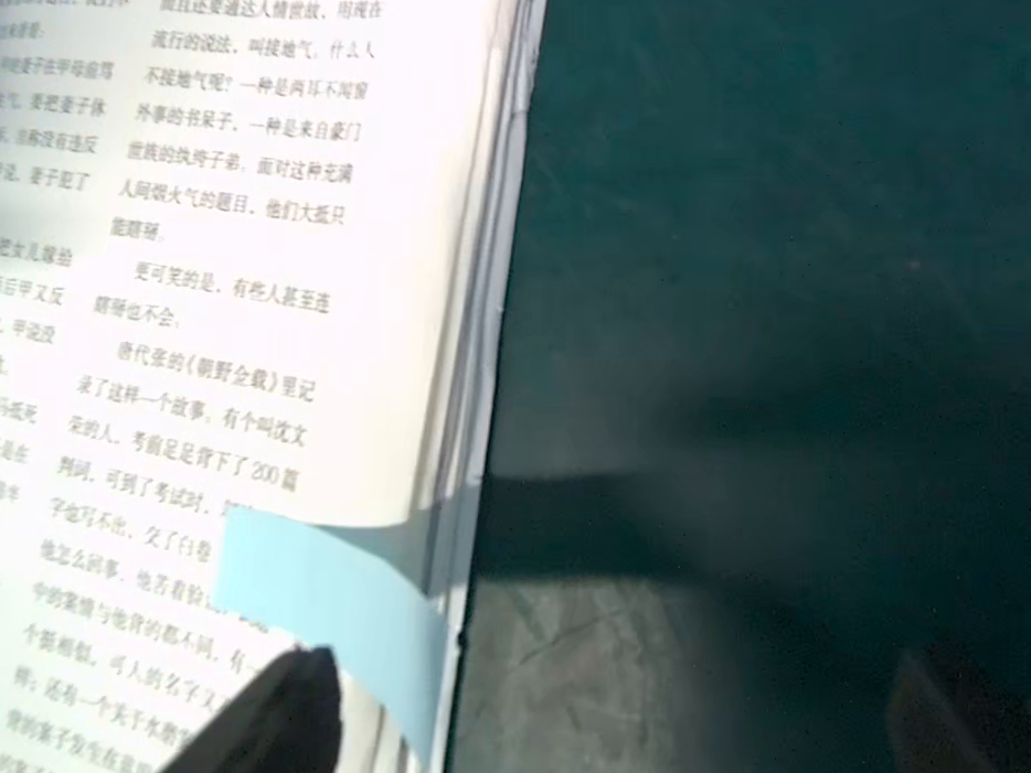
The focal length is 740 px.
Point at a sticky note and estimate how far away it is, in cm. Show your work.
Location: (318, 560)
Edge pixels: (224, 529), (441, 685)
Size in the image = √((441 − 224)² + (685 − 529)²) = 267 px
Real size ≈ 5.6 cm
Depth = focal length × real size ÷ size in the image = 740 × 5.6 ÷ 267 = 15.5 cm
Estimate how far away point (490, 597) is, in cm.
14.7
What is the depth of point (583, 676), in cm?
13.8
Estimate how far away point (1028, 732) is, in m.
0.07
